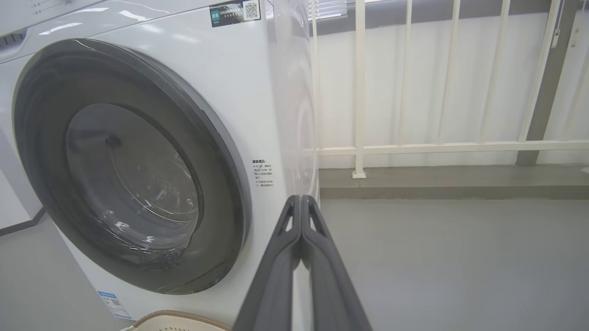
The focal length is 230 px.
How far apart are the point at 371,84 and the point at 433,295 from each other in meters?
0.824

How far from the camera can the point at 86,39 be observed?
292mm

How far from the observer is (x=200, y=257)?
39.9 centimetres

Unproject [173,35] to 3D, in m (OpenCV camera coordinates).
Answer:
(-0.154, -0.167, 0.287)

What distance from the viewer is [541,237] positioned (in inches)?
28.71

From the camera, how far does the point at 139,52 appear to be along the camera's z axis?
30.0cm

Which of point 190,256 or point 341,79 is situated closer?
point 190,256

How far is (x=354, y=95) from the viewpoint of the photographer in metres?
1.024

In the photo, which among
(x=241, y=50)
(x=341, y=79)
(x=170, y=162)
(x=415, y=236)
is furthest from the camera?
(x=341, y=79)

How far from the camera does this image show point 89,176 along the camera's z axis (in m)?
0.441

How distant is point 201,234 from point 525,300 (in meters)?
0.810

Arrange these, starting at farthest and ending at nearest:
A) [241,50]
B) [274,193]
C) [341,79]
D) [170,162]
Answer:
[341,79] → [170,162] → [274,193] → [241,50]

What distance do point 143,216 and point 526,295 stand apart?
3.192ft

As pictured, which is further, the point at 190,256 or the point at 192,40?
the point at 190,256

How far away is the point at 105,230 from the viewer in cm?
45.7

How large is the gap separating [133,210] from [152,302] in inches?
9.49

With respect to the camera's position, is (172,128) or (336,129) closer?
(172,128)

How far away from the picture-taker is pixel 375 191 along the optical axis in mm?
1080

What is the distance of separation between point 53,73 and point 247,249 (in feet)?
1.337

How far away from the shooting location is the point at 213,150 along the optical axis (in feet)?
0.967

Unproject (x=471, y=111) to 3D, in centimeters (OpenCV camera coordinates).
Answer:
(78.8, -23.2, 96.8)

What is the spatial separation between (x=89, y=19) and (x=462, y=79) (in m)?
1.192

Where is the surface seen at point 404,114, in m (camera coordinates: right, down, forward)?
(0.517, -0.232, 1.033)
